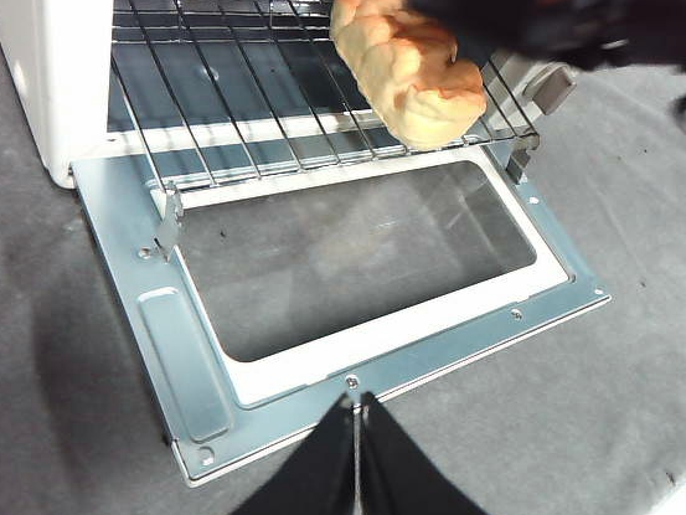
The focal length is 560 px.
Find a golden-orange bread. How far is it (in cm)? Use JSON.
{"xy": [424, 93], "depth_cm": 28.1}
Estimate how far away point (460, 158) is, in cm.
44.6
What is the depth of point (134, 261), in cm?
25.1
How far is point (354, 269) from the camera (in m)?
0.36
